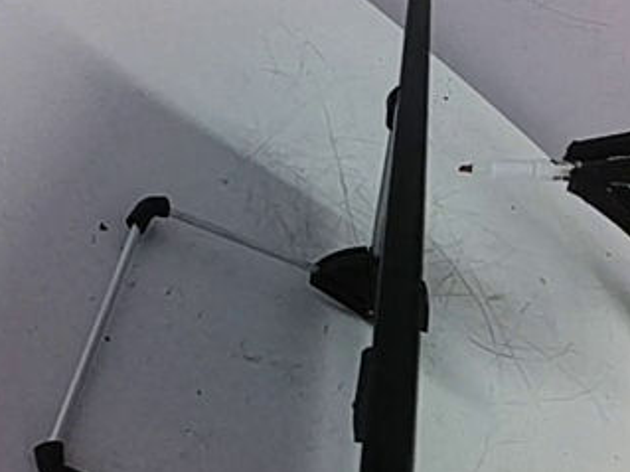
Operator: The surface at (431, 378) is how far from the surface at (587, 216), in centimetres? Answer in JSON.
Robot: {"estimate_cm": 36.5}
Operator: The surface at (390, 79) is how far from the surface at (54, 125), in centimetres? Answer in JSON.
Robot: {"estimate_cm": 33.4}
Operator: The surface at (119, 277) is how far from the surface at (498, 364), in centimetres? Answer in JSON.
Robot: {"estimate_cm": 24.5}
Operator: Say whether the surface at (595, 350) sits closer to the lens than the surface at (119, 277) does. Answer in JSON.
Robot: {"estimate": false}
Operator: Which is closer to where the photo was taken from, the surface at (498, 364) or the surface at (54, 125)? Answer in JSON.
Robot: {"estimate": "surface at (54, 125)"}
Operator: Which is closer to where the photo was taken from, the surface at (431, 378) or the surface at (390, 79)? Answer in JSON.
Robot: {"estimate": "surface at (431, 378)"}
